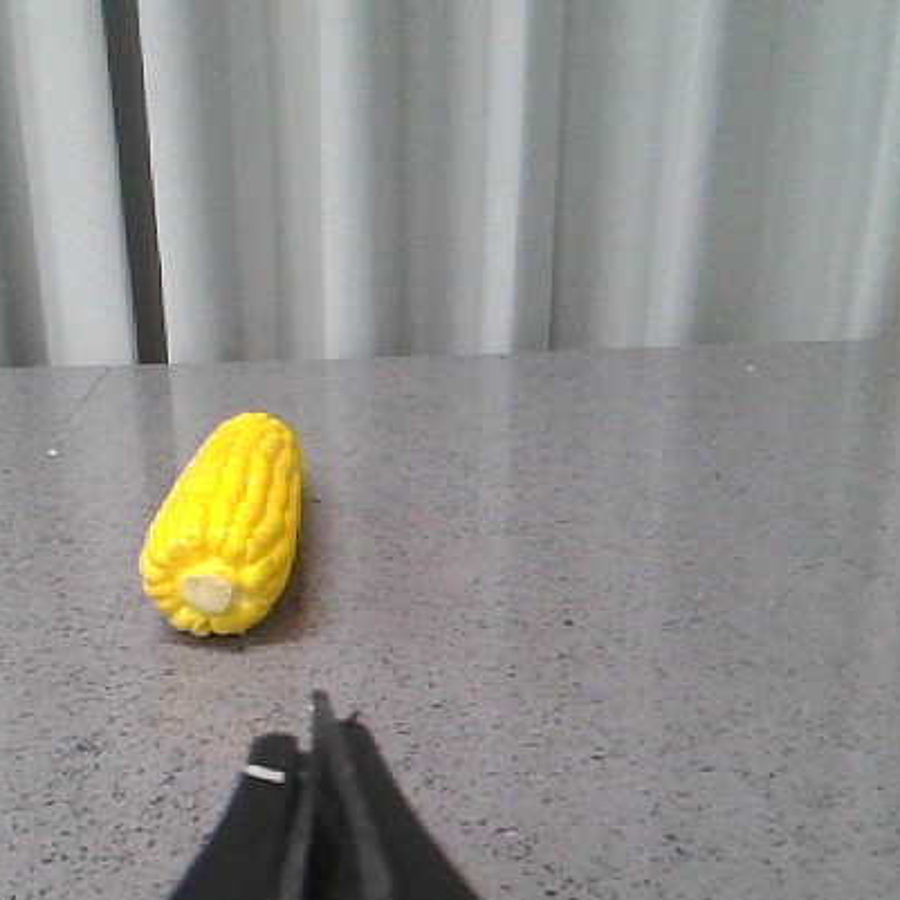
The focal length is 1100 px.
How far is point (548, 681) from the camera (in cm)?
34.8
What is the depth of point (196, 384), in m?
0.716
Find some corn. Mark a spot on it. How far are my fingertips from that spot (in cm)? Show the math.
Where the fingertips would meet: at (324, 815), depth ≈ 11.7 cm
Corn: at (230, 524), depth ≈ 36.8 cm
Ahead = object depth - fingertip depth = 36.8 - 11.7 = 25.1 cm
Right of the fingertips ≈ -2.5 cm
Down from the fingertips ≈ -2.8 cm
Distance = √(ahead² + right² + down²) = √(25.1² + (-2.5)² + (-2.8)²) = 25.4 cm
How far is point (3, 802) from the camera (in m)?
0.298
